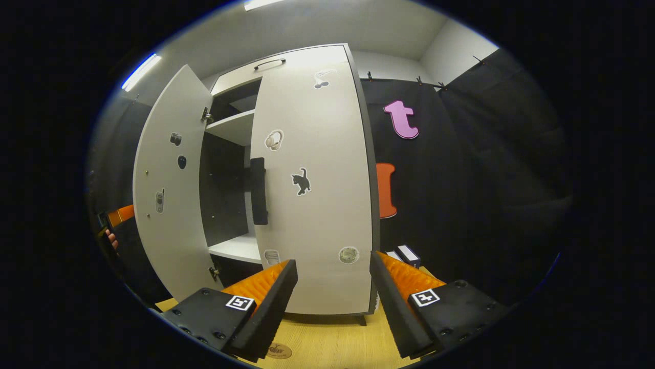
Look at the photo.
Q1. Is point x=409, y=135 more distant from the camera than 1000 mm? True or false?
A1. False.

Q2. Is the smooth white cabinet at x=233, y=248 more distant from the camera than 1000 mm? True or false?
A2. False.

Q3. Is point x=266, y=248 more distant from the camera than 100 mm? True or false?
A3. True.

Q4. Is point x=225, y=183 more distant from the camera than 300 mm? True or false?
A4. True.

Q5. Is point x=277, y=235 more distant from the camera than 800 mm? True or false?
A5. False.

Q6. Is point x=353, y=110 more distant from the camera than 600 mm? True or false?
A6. False.

